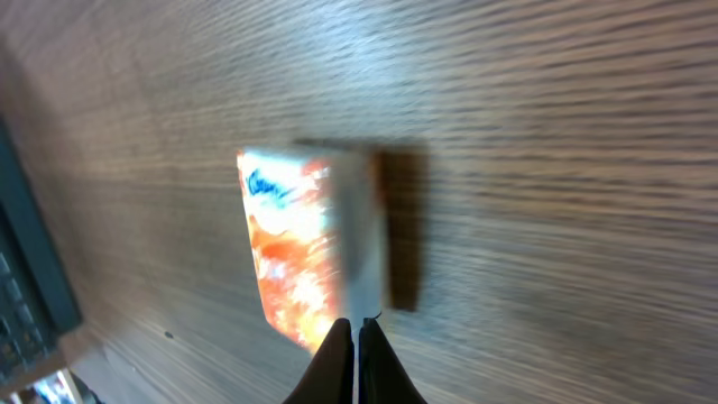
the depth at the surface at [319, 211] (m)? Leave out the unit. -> 0.107
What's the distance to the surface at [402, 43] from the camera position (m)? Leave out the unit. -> 0.108
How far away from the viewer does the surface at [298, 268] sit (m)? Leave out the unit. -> 0.118
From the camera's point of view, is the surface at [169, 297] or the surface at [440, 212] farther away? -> surface at [169, 297]
